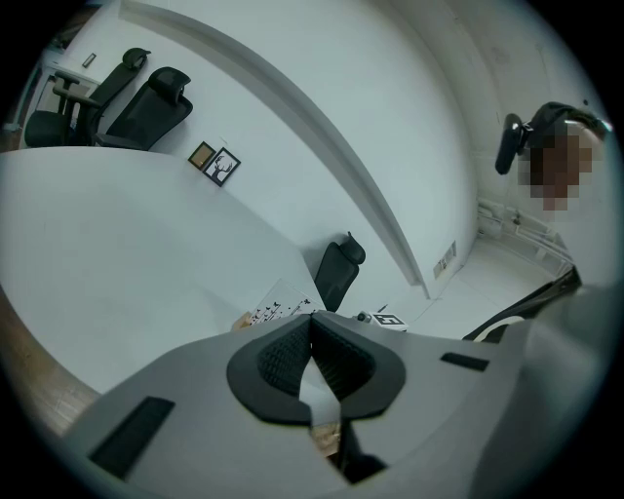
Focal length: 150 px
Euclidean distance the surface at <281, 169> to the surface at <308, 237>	51 cm.
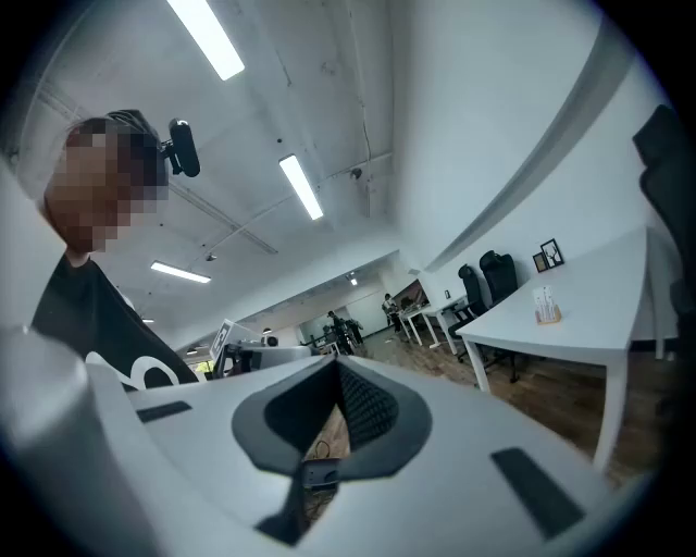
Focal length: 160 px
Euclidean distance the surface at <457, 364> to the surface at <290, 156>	316 cm.
